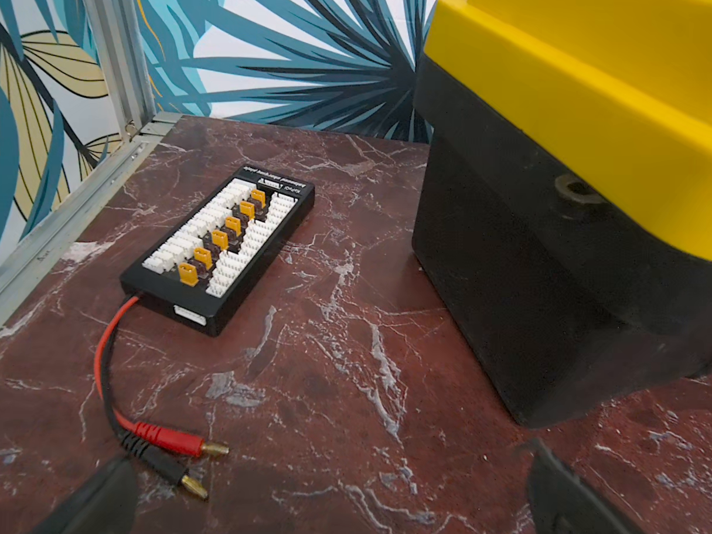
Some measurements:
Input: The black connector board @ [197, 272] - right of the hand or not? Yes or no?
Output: No
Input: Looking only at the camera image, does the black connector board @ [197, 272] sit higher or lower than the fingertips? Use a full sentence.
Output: The black connector board @ [197, 272] is higher in the camera image.
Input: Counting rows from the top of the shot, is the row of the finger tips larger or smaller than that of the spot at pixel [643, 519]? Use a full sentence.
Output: The row number is smaller for the finger tips.
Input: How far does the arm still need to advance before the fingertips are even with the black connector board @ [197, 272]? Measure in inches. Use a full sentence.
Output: In the gripper's forward direction, the gap from the tips to the black connector board @ [197, 272] measures 6 inches.
